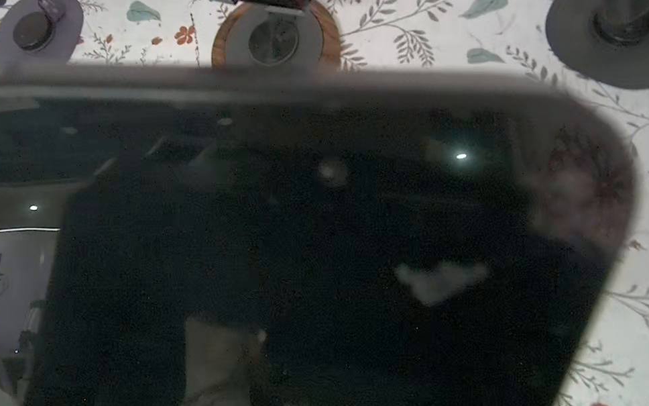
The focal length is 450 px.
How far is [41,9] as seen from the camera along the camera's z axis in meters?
0.340

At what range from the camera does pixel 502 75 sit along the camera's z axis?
304mm

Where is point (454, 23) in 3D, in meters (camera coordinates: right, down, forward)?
(0.087, -0.116, 0.317)

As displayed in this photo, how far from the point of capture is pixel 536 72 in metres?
0.303

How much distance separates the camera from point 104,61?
1.083 ft

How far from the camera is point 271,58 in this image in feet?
1.005

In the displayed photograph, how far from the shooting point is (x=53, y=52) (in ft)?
1.095

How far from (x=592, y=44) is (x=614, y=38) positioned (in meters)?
0.012

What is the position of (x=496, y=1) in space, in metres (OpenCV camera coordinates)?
(0.115, -0.130, 0.319)

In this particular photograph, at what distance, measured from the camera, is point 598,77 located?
0.299 meters

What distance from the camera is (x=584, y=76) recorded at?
0.985ft

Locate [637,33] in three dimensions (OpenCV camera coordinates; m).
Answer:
(0.190, -0.099, 0.300)

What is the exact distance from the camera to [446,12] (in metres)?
0.319
